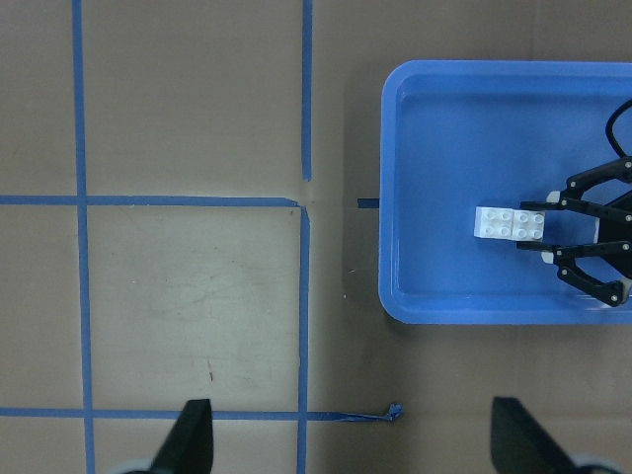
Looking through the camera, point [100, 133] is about 48.8 cm away.
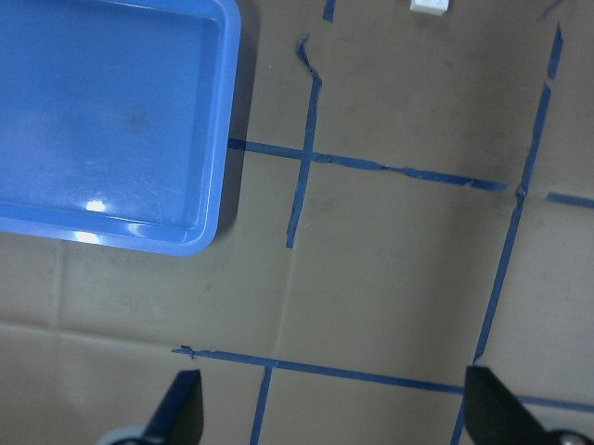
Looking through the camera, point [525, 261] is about 48.2 cm away.
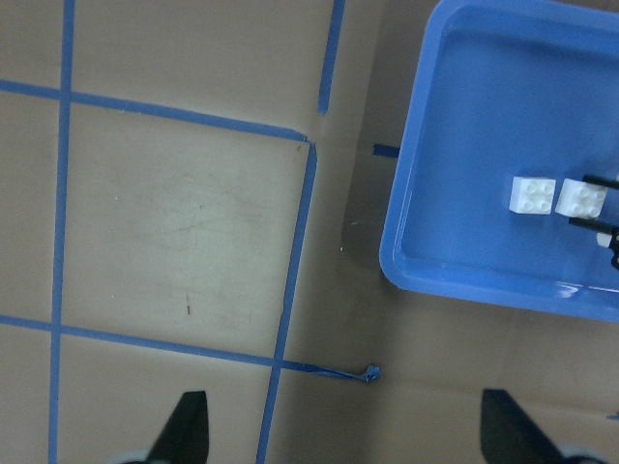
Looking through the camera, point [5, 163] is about 44.2 cm away.
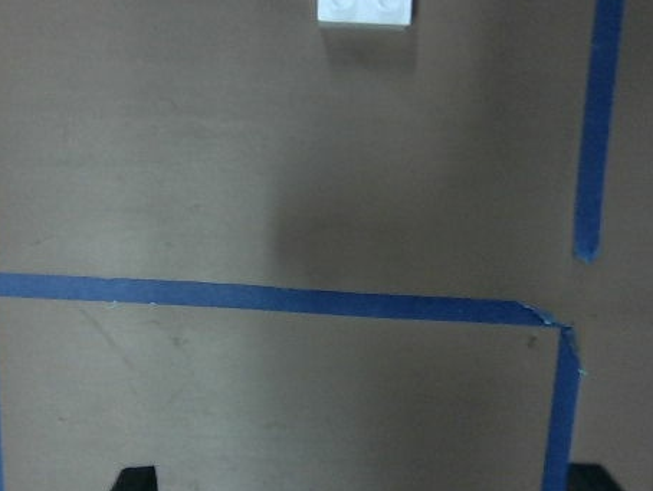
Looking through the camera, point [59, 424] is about 28.4 cm away.
